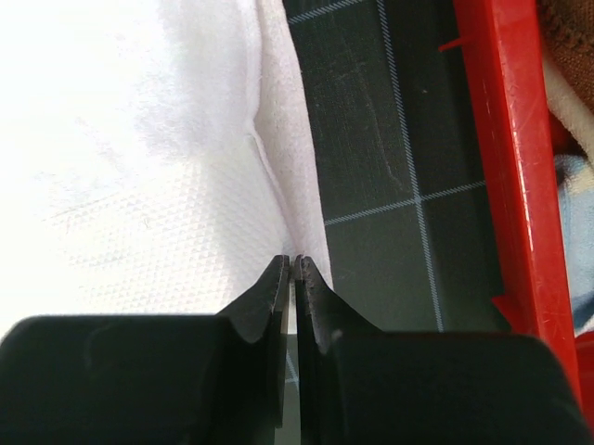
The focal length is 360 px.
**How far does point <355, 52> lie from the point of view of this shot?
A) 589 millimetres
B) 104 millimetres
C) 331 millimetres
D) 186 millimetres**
D

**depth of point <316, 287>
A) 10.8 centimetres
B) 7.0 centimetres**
A

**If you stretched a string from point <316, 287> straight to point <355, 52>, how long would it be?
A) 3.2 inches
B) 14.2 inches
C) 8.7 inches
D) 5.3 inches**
D

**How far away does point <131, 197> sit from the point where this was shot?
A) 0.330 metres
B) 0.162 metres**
B

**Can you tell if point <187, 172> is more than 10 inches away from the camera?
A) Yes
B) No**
B

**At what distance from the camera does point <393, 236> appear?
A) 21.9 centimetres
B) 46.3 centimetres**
A

